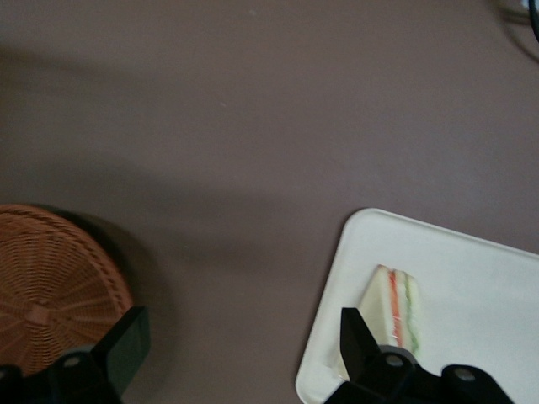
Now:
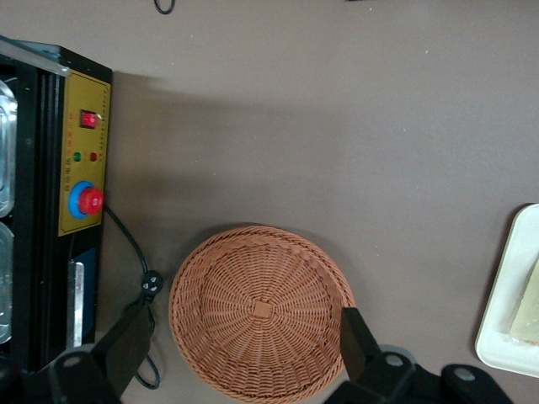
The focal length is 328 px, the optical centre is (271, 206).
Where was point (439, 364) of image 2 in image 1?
[256, 401]
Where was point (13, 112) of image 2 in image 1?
out of view
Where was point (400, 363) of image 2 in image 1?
on the gripper
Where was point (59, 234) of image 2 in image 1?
out of view
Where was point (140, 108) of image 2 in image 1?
out of view
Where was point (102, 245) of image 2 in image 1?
out of view
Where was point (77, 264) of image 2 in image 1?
out of view
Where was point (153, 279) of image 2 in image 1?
out of view
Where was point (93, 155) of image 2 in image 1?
out of view
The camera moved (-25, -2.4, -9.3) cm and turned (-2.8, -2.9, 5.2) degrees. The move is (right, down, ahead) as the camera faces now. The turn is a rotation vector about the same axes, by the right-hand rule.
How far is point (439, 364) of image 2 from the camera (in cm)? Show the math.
In image 1: (256, 401)
Lens distortion: small
Corrected for the turn = (256, 401) rotated by (2.8, 2.9, -5.2) degrees = (289, 380)
Disparity in x = 289 - 439 = -150 px
Pixels from centre = 289 - 271 = 18 px
Depth = (focal length × move right - pixels from centre × move ahead) / disparity = (328 × (-25) - 18 × (-9.3)) / (-150) = (-8200 - (-167.4)) / (-150) = -8032.6 / (-150) = 53.6 cm
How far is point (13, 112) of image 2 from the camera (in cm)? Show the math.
In image 1: out of view, so can't triangulate
Depth by eye ≈ 44.0 cm
